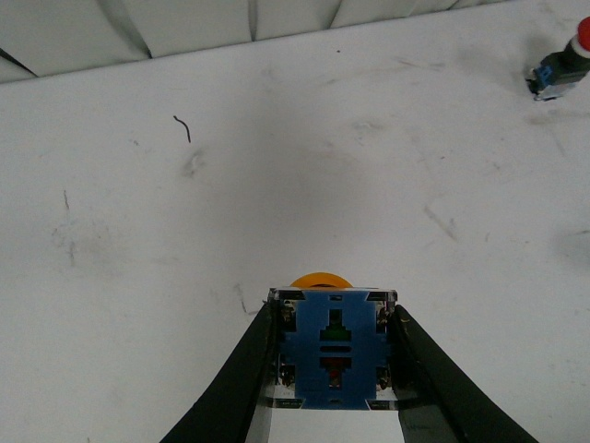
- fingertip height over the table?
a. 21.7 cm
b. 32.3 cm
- a. 21.7 cm
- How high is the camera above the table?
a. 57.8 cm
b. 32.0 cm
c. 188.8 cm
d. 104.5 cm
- b. 32.0 cm
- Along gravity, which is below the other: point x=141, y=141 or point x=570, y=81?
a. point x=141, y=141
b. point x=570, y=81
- a. point x=141, y=141
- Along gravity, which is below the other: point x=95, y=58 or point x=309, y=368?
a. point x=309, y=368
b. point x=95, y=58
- b. point x=95, y=58
